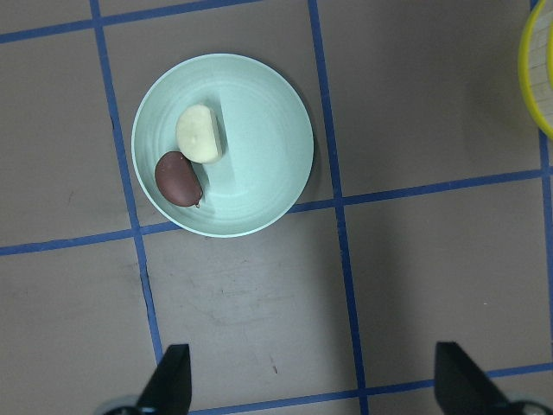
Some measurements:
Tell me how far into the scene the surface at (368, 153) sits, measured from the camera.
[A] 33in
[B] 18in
[B] 18in
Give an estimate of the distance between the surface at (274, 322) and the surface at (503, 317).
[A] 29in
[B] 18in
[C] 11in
[C] 11in
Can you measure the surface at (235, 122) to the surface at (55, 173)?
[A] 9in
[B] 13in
[A] 9in
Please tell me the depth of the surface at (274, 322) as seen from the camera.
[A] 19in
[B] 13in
[A] 19in
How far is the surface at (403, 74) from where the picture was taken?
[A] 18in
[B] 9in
[A] 18in
